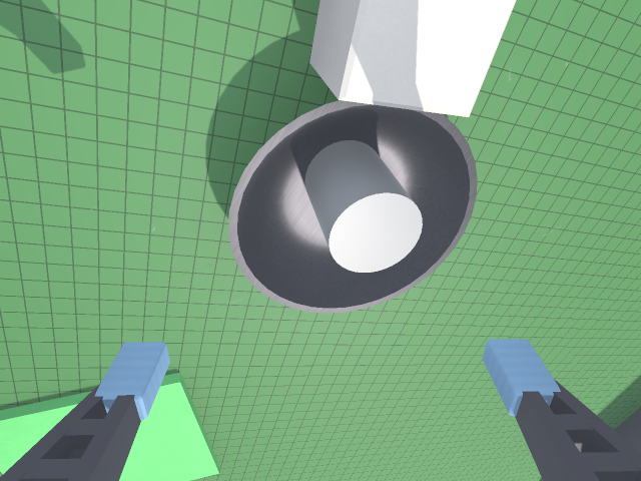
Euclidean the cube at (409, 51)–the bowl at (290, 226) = 8.7 centimetres.
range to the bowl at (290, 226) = 17.3 centimetres.
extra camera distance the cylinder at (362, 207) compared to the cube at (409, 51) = 2.2 centimetres.
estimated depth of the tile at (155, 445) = 24.3 centimetres.
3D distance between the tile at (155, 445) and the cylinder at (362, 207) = 20.4 centimetres.
